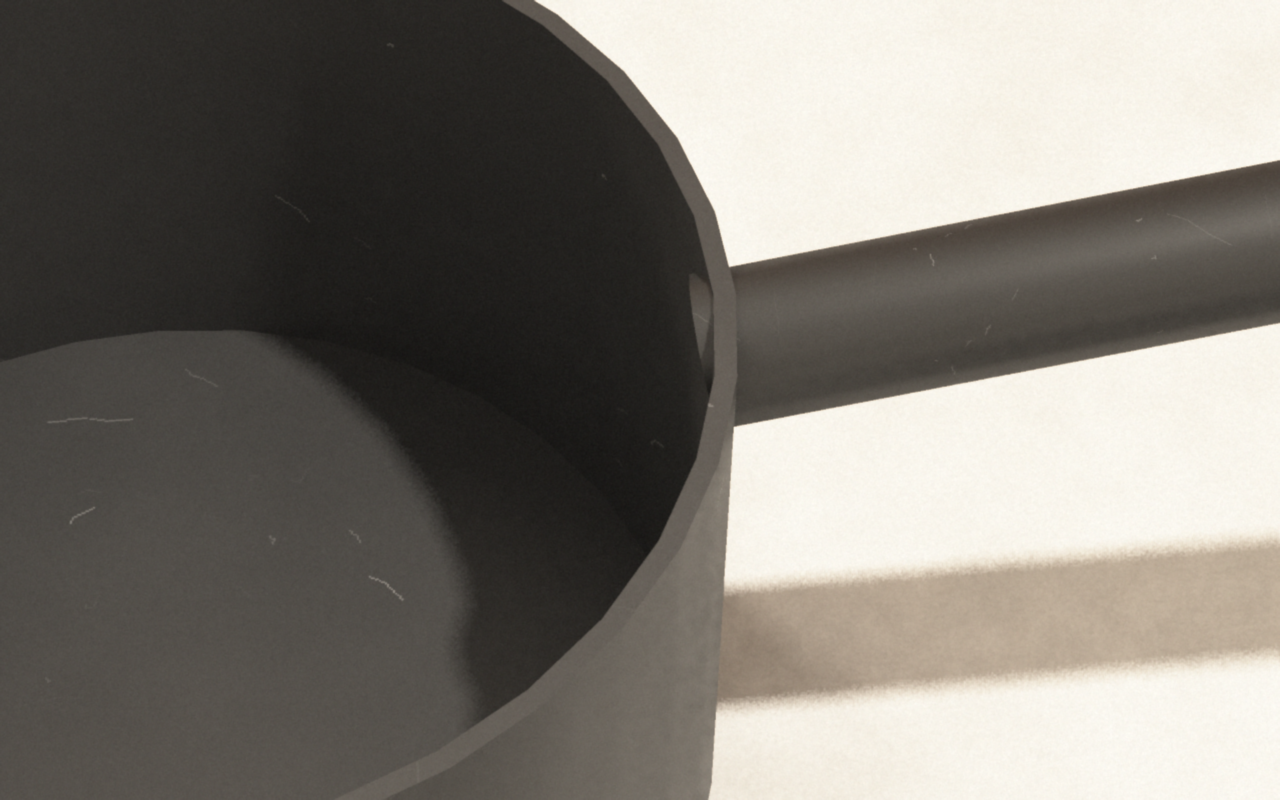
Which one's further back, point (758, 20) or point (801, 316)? Point (758, 20).
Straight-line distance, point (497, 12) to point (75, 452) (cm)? 11 cm.
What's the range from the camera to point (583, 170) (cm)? 59 cm.
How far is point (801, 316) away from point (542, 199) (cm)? 7 cm.
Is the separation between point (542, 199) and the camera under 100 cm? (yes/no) Yes.
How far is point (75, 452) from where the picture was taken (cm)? 64 cm.
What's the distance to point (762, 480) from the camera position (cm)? 64 cm.
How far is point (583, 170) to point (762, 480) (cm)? 8 cm.
